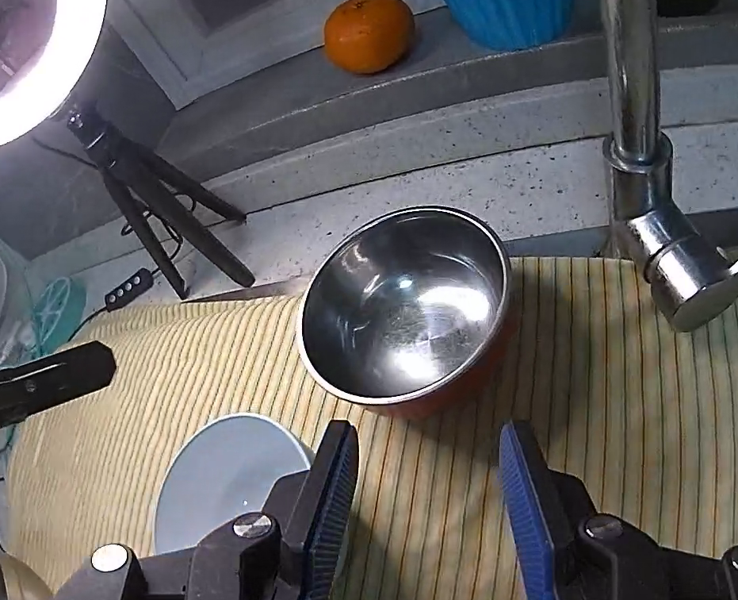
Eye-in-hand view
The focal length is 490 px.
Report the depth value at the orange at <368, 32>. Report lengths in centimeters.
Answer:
32.5
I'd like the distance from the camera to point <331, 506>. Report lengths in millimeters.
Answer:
91
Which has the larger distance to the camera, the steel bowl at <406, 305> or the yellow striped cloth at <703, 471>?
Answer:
steel bowl
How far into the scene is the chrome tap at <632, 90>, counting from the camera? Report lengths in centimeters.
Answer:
16.8
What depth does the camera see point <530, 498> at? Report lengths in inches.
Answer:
3.3
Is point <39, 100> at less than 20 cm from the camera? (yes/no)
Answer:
No.
